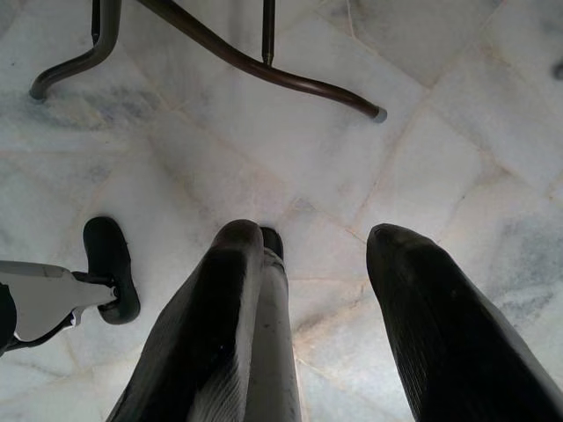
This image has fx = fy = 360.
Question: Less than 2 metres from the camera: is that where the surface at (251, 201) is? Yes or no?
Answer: Yes.

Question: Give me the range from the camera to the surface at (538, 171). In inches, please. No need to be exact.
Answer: 25 inches.

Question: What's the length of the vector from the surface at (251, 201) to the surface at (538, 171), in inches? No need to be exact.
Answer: 21 inches.

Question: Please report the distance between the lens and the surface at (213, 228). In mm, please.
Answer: 646 millimetres.

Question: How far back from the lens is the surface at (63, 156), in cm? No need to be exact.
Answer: 65 centimetres.

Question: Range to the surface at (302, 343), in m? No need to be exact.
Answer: 0.64 metres.

